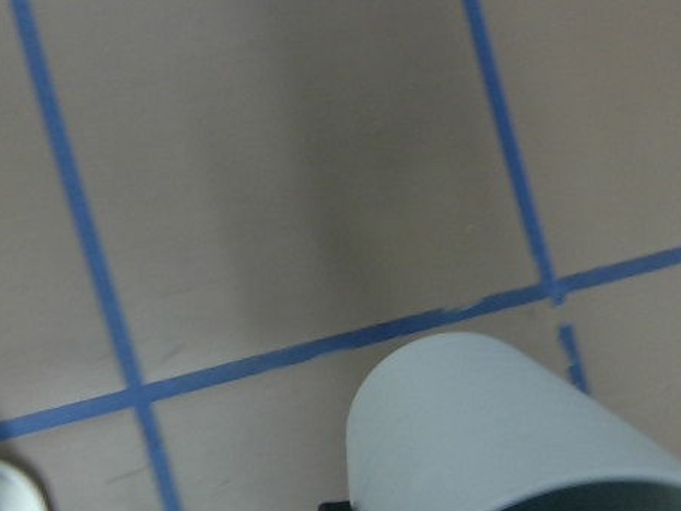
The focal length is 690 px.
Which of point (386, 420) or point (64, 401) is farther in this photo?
point (64, 401)

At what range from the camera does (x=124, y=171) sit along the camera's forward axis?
1.208 ft

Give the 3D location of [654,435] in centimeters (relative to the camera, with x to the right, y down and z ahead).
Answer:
(18.3, 10.5, 40.7)

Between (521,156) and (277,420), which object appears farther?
(521,156)

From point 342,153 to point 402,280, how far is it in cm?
7.8

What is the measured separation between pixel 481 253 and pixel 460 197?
0.109 ft

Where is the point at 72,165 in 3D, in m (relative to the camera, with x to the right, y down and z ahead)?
(-0.142, -0.048, 0.364)

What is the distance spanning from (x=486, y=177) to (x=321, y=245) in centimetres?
10.2

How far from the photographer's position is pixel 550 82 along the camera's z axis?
16.09 inches

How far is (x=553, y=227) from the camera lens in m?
0.404

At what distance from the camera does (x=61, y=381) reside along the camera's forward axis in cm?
35.7

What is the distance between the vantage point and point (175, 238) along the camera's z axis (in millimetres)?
370

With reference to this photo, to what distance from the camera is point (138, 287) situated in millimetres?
366

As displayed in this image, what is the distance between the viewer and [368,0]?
1.295 ft

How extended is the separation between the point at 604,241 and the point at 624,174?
0.041 meters

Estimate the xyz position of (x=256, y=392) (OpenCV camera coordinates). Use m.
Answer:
(-0.046, 0.075, 0.373)

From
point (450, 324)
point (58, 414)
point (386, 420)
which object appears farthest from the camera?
point (450, 324)

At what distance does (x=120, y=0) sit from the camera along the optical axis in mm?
373

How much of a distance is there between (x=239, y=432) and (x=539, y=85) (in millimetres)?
258

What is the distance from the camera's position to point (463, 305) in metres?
0.393

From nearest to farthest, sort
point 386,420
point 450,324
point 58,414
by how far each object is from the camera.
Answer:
point 386,420 < point 58,414 < point 450,324

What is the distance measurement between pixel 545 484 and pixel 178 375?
28.6 centimetres

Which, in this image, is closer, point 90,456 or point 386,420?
point 386,420
